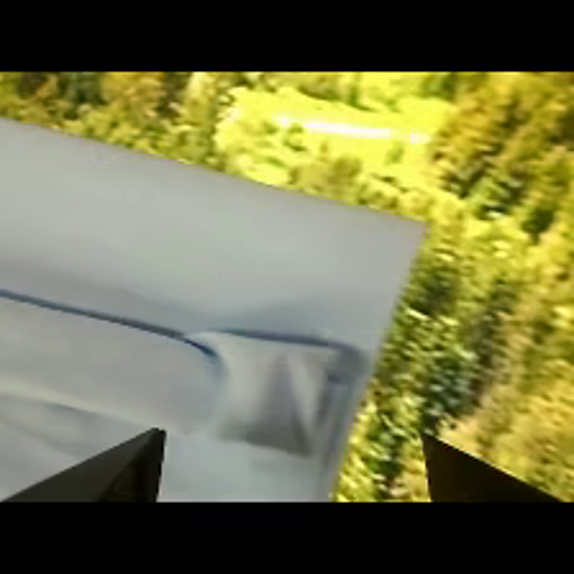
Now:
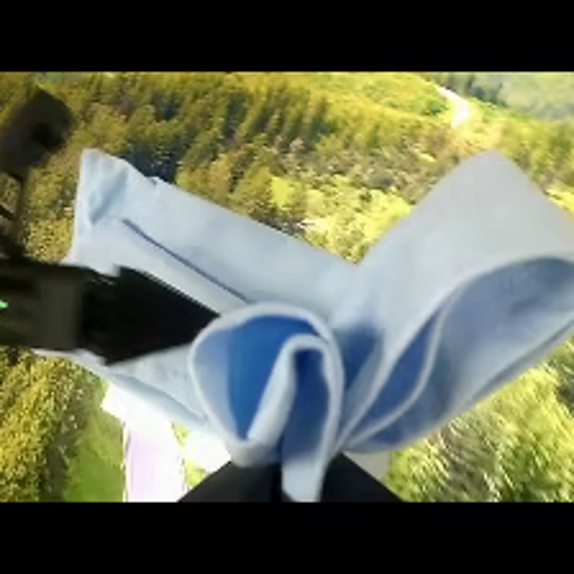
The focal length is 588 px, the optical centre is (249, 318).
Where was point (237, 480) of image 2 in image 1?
on the gripper
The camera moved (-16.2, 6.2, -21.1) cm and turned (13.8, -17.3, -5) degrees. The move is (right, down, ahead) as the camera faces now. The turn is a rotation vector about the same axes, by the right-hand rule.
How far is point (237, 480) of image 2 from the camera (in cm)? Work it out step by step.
Same point in image 1: it moves with the camera, so can't triangulate
Depth ≈ 12.3 cm
